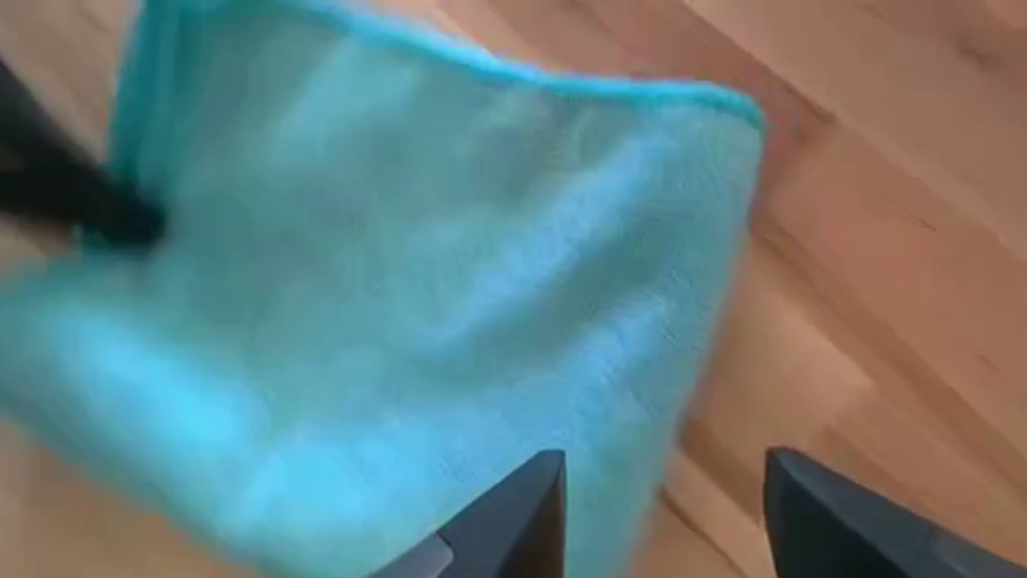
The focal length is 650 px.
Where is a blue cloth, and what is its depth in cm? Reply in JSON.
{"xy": [417, 309], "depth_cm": 18.1}
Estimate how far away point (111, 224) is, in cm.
18.8
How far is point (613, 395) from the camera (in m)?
0.166
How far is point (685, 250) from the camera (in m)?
0.167
